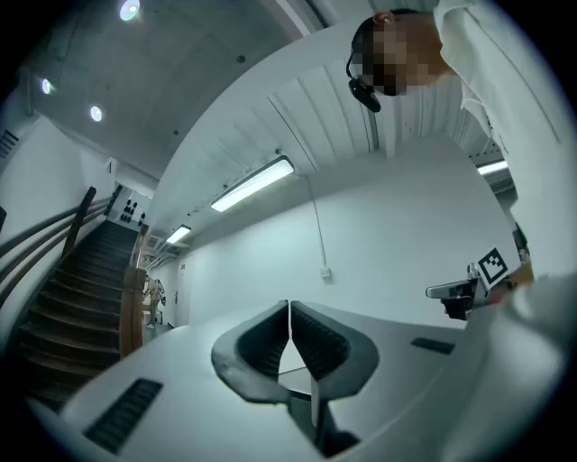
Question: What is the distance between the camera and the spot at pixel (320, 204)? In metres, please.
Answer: 1.5 meters

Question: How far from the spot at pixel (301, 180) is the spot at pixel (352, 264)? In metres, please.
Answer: 1.3 meters

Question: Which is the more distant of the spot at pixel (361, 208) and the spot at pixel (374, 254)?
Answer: The spot at pixel (361, 208)

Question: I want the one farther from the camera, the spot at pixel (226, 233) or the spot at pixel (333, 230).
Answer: The spot at pixel (226, 233)

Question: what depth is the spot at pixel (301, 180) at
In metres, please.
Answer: 1.8 meters

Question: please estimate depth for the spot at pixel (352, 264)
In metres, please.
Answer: 1.2 meters

